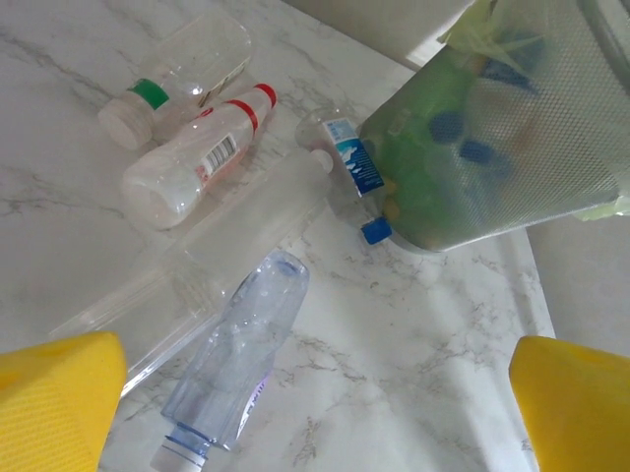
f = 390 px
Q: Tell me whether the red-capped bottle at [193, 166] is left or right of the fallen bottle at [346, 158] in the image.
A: left
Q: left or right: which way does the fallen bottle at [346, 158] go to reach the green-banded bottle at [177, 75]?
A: left
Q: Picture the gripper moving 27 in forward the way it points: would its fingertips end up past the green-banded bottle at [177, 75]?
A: Yes.
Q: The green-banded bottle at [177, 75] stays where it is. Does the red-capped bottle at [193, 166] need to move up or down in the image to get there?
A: up
